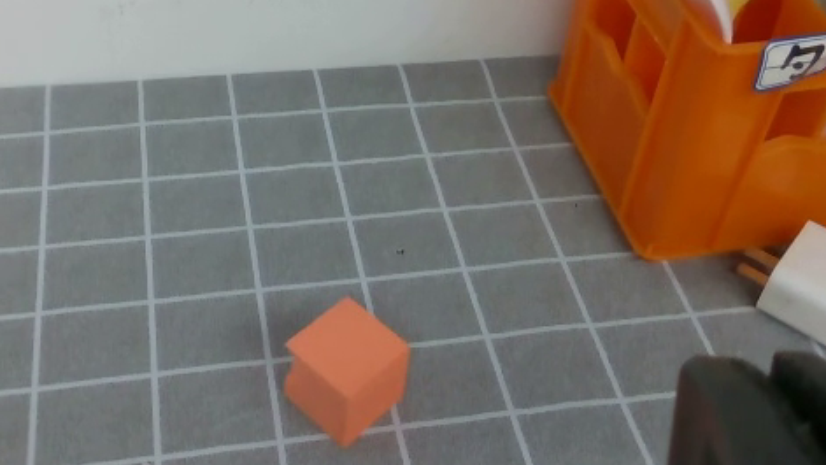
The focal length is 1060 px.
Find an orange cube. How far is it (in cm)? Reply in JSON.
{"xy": [348, 371], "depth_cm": 42.4}
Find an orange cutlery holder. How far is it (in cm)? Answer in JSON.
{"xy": [711, 164], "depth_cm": 47.8}
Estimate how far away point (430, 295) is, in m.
0.502
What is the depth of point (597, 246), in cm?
53.1
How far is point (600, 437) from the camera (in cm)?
44.9
